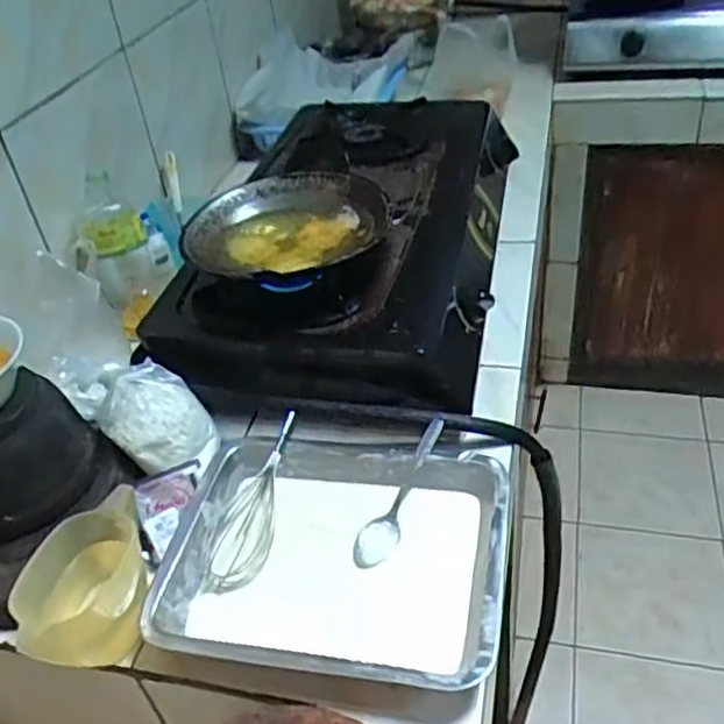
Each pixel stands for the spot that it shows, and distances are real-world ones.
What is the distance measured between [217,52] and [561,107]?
736 mm

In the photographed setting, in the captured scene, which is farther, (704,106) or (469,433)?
(704,106)

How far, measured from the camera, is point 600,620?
1401mm

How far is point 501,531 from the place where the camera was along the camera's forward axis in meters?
0.645

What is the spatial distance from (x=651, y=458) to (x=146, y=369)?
132.8 centimetres

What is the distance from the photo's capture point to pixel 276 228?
86.5 centimetres

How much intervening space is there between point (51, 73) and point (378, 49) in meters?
0.807

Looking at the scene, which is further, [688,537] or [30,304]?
[688,537]

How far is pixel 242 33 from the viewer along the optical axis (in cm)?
132.6

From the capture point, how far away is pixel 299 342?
31.06 inches

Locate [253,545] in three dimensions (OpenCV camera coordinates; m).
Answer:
(-0.101, 0.170, 0.683)

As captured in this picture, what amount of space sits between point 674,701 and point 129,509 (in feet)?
3.616

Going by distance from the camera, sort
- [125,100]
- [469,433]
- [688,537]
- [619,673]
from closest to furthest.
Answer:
[469,433] < [125,100] < [619,673] < [688,537]

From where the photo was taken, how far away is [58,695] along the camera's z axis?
2.390 ft

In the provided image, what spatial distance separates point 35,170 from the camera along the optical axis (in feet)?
2.856

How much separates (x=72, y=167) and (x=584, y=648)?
1.186 metres

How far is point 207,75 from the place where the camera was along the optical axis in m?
1.221

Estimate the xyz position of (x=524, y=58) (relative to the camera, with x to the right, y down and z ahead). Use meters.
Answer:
(0.326, -0.609, 1.479)

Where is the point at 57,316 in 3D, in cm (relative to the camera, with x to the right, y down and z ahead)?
(-33.4, -5.0, 80.9)

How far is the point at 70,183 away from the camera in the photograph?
0.921m

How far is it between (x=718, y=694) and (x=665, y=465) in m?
0.523

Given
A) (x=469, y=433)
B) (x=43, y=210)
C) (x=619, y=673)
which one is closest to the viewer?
(x=469, y=433)

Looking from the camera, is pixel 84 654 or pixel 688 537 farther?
pixel 688 537
